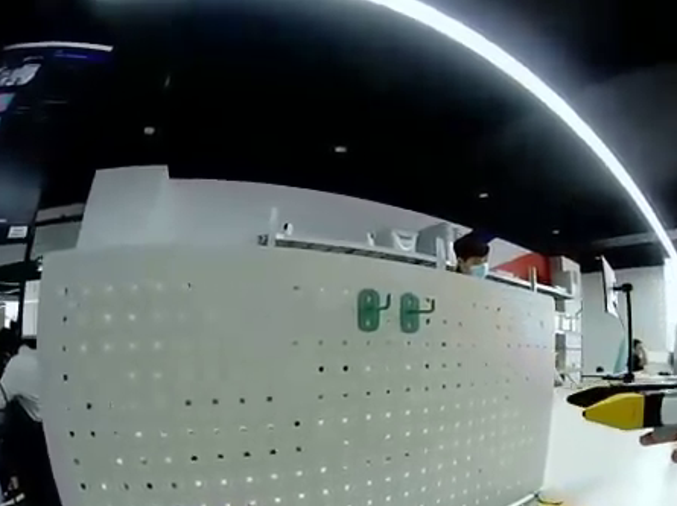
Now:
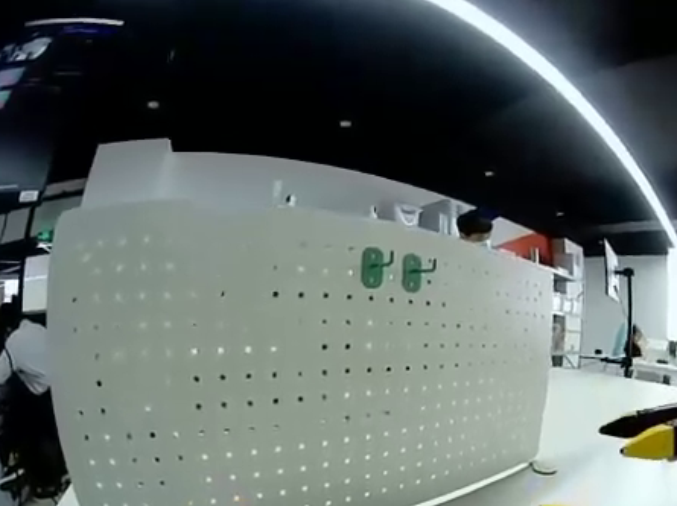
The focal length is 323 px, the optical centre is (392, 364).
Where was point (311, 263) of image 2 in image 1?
[305, 308]
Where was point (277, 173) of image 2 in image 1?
[273, 200]
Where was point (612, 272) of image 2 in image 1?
[610, 289]
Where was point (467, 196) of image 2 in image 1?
[463, 219]
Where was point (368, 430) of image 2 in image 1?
[370, 477]
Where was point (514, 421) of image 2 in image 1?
[519, 455]
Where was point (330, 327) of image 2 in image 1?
[328, 374]
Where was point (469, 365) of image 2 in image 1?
[471, 404]
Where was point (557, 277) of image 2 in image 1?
[555, 296]
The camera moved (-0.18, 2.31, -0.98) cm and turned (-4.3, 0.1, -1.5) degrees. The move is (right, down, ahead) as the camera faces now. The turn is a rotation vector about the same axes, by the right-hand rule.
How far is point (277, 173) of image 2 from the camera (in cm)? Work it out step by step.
In image 1: (273, 200)
Lens distortion: too large to triangulate
Estimated depth: about 239.7 cm
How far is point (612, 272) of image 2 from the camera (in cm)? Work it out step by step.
In image 1: (610, 289)
Lens distortion: too large to triangulate
Estimated depth: about 175.5 cm
